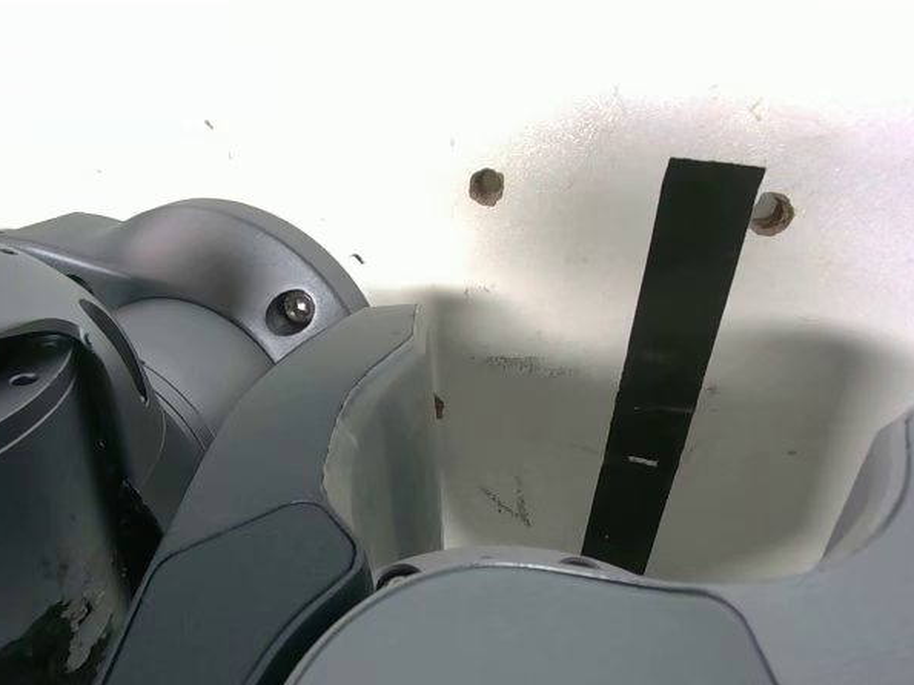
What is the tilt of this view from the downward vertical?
29°
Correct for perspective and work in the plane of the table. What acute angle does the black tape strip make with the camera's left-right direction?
86°
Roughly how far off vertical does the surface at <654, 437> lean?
89°
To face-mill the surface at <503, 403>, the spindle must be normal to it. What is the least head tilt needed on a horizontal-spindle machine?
90°
